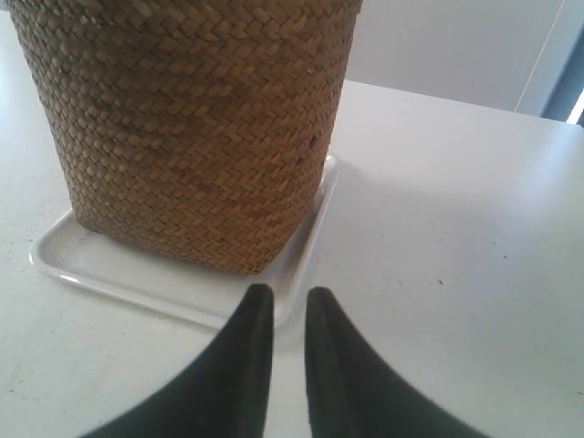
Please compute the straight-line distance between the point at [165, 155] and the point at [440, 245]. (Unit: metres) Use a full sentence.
Measured in 3D, the distance from the point at [165, 155] to the point at [440, 245] is 0.26 metres.
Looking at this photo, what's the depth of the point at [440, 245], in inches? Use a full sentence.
The point at [440, 245] is at a depth of 16 inches.
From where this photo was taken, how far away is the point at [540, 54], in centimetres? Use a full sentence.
From where the picture was taken, the point at [540, 54] is about 101 centimetres away.
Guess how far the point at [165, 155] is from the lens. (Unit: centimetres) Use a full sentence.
From the lens, the point at [165, 155] is about 27 centimetres away.
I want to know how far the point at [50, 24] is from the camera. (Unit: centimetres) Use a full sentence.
In camera coordinates, the point at [50, 24] has a depth of 23 centimetres.
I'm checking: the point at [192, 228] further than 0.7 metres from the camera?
No.
